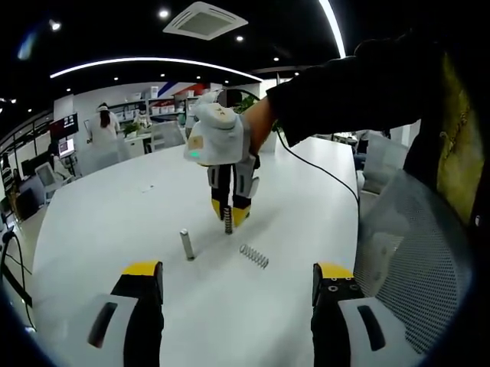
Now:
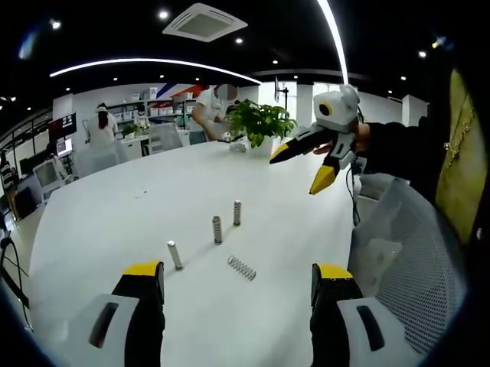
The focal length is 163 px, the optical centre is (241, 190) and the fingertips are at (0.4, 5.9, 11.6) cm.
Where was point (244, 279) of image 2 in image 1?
[256, 267]
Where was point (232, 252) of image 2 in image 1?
[244, 241]
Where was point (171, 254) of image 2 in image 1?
[183, 243]
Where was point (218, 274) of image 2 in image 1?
[230, 262]
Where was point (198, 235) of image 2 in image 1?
[208, 225]
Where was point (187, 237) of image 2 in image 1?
[198, 228]
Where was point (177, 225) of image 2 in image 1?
[184, 219]
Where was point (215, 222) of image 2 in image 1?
[226, 213]
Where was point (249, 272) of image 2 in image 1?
[262, 259]
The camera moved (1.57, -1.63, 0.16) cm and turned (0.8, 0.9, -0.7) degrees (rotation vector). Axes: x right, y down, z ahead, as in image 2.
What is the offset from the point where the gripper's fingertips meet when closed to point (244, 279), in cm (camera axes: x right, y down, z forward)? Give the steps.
Same point in image 1: (256, 267)
Lens distortion: too large to triangulate
Estimated depth ~ 22.4 cm
Right of the camera ~ 0.5 cm
Down from the camera ~ 13.7 cm
Offset = (right, down, depth) - fingertips = (0.5, 13.7, 22.4) - (0.4, 5.9, 11.6) = (0.1, 7.8, 10.8) cm
Between the fingers? no
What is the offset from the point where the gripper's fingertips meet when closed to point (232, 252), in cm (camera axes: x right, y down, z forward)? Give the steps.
Same point in image 1: (244, 241)
Lens distortion: small
Without the rotation = (244, 241) rotated by (-0.8, -0.9, 0.7) degrees = (241, 244)
Shift in x = 241 - 232 = 9 px, too small to triangulate
Estimated depth ~ 27.7 cm
Right of the camera ~ -1.6 cm
Down from the camera ~ 11.2 cm
Offset = (right, down, depth) - fingertips = (-1.6, 11.2, 27.7) - (0.4, 5.9, 11.6) = (-2.0, 5.3, 16.1) cm
Between the fingers? no
